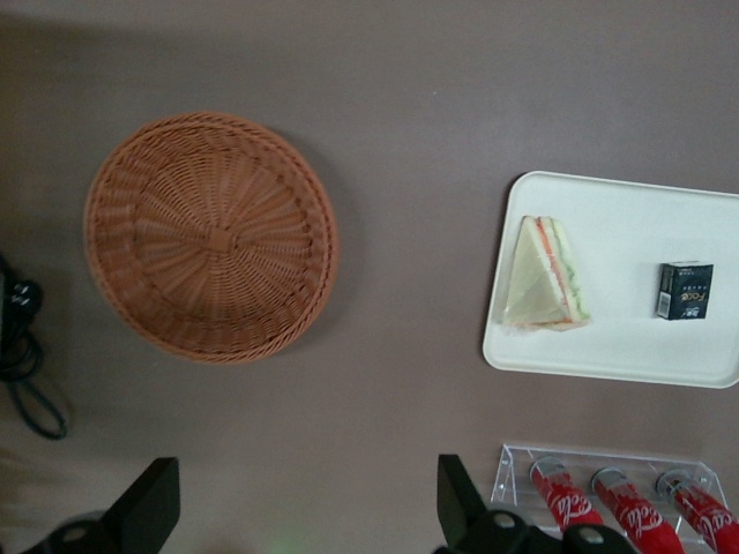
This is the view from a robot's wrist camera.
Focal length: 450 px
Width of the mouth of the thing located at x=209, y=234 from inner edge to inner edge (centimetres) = 27.3
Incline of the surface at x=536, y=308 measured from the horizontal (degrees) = 76
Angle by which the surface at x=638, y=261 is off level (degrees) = 0
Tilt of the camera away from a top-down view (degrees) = 13
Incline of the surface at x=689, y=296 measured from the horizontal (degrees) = 2
